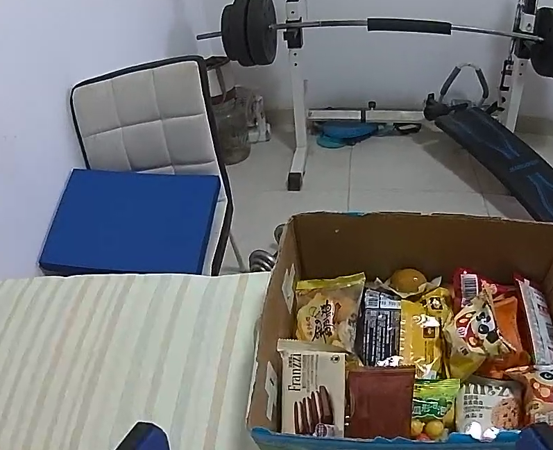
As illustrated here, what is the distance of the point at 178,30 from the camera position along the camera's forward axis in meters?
1.690

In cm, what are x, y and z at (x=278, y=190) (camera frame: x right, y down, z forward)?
(0.8, -15.3, 189.7)

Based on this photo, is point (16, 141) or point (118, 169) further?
point (118, 169)

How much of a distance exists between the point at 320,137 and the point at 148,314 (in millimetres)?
1743

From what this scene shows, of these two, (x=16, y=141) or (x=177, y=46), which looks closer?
(x=16, y=141)

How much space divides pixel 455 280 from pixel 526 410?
0.167 metres

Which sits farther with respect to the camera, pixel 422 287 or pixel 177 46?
pixel 177 46

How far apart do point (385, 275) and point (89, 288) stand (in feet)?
1.433

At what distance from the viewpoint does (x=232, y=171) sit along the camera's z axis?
207.0 centimetres

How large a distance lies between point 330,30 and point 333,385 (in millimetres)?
1857

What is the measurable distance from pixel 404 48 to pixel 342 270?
1.695 metres

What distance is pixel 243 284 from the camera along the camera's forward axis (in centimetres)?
56.7

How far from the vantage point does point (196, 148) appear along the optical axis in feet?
3.657

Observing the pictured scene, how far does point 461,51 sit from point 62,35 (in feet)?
5.503

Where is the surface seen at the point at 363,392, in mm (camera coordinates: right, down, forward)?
(77, 150, 357)

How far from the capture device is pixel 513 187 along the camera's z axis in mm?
1472

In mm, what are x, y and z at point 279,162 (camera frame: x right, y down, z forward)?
(9, -302, 2065)

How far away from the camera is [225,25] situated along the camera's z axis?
156.1 cm

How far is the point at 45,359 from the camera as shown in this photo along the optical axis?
1.719 ft

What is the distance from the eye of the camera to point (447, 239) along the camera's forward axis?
458mm

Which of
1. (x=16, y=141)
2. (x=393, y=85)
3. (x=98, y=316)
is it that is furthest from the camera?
(x=393, y=85)

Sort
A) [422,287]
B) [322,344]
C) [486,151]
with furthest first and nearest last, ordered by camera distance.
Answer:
[486,151], [422,287], [322,344]

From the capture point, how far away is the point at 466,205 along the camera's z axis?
5.470 ft
